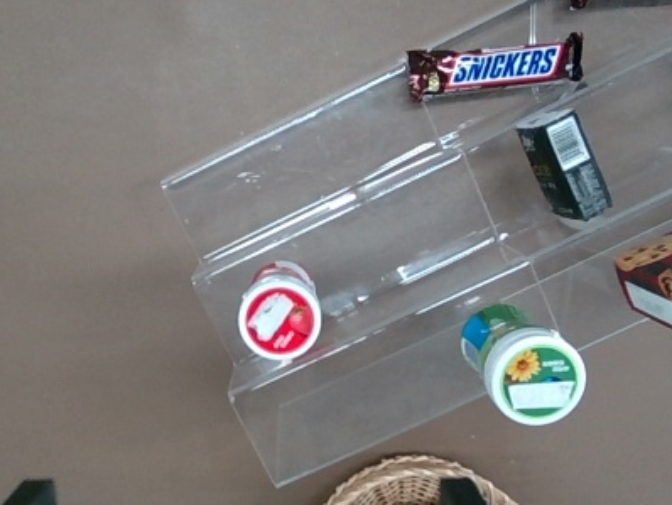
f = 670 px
### Looking at this photo, what's the depth of point 9,0?
Its depth is about 53.7 centimeters.

### From this vantage point, how far off is point 230,132?
Approximately 56.3 centimeters.

### Distance of point 314,205 from the lens?
Somewhere near 57.4 centimeters.

### Work out how far point 461,240 is from the camera's viewpoint.
Estimated at 59.0 centimeters.

### Estimate the camera's range to point 298,183.
Maybe 57.2 centimeters.

### What is the depth value of point 433,345?
I'd say 55.9 centimeters.

### Tell me the distance from the camera to point 498,139.
Looks like 57.4 centimeters.

